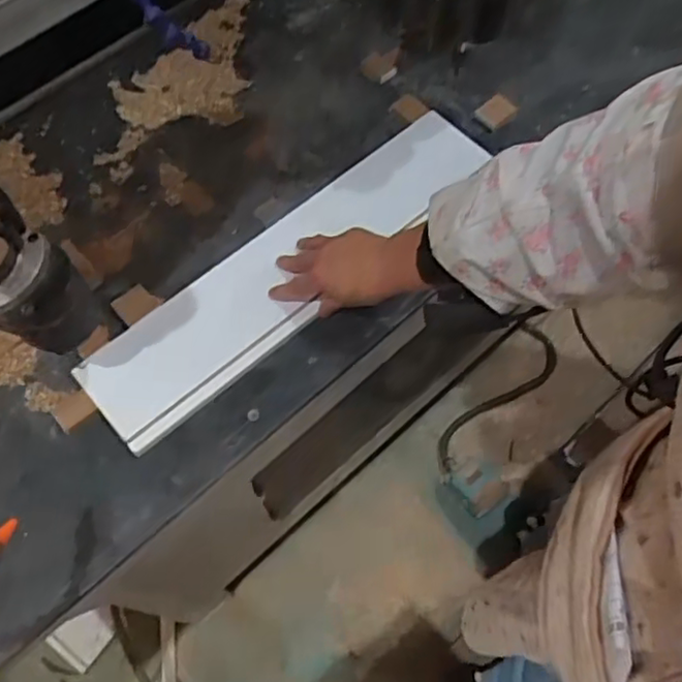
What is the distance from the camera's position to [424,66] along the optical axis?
0.89 meters

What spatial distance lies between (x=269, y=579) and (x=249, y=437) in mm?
711

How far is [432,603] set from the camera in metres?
1.33

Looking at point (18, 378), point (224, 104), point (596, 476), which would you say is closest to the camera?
point (596, 476)

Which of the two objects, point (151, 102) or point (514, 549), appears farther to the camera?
point (514, 549)

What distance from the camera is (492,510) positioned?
1385 mm

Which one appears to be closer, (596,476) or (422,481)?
(596,476)

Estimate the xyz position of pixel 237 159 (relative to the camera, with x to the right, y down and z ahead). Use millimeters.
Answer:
(-127, -222, 844)

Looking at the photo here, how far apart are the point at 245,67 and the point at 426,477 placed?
0.86 m

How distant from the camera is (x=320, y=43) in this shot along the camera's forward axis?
90.5cm

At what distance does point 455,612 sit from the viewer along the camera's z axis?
1.33 meters

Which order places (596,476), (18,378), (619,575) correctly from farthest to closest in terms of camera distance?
(18,378) → (596,476) → (619,575)

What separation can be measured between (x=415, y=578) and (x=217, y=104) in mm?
941

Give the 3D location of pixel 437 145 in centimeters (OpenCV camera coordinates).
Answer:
(11.6, -23.5, 82.5)

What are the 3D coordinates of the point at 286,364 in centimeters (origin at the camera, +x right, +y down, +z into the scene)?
(-5.7, 2.5, 72.4)

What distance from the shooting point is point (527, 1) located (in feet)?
3.02

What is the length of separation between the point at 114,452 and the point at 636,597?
48.6 centimetres

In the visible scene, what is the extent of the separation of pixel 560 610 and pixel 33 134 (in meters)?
0.80

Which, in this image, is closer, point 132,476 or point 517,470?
point 132,476

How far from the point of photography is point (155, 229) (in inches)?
31.52

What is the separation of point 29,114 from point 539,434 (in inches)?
44.17

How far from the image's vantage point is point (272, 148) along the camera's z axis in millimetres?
839

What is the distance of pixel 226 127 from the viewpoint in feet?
2.79
